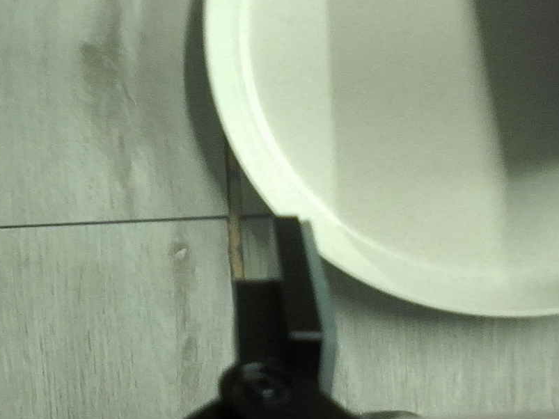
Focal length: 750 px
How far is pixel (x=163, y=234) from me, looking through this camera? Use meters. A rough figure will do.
Somewhere near 0.37 meters.

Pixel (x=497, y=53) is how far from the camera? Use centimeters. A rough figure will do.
Its depth is about 34 centimeters.

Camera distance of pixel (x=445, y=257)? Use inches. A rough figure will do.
Pixel (x=445, y=257) sits about 14 inches away.

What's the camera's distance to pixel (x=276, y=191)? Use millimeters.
341 millimeters.

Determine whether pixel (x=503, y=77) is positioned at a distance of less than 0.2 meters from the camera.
no

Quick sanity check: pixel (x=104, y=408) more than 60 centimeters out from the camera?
no

